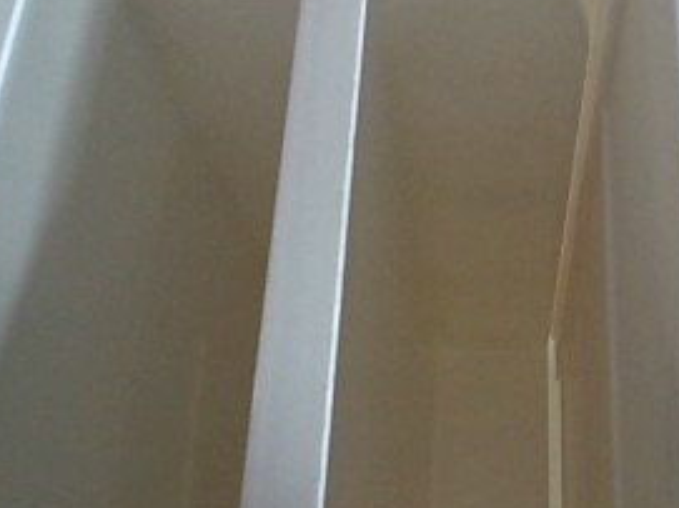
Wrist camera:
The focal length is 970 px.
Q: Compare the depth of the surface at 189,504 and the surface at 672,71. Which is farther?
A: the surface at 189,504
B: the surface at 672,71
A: A
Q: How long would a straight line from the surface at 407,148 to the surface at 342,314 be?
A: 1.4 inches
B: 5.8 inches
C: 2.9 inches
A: B
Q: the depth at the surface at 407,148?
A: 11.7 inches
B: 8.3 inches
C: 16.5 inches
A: A
